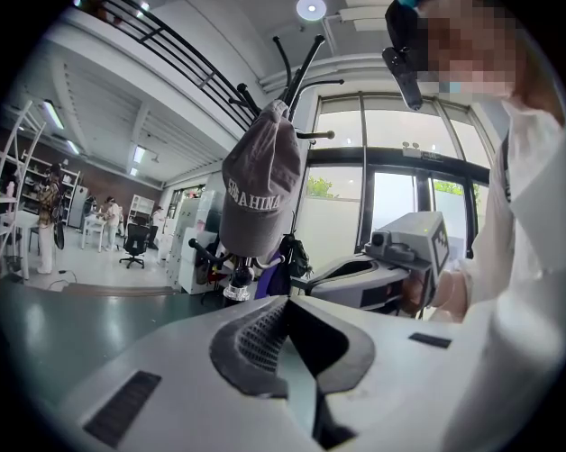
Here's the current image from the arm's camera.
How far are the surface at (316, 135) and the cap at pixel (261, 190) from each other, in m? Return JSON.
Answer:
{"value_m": 0.227}
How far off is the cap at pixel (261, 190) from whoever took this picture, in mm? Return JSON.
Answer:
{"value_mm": 169}
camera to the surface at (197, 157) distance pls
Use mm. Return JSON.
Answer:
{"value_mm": 2658}
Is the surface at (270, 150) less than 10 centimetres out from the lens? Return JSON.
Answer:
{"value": false}
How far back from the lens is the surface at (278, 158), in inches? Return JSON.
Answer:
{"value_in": 8.1}
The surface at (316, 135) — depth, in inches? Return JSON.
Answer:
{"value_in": 11.0}
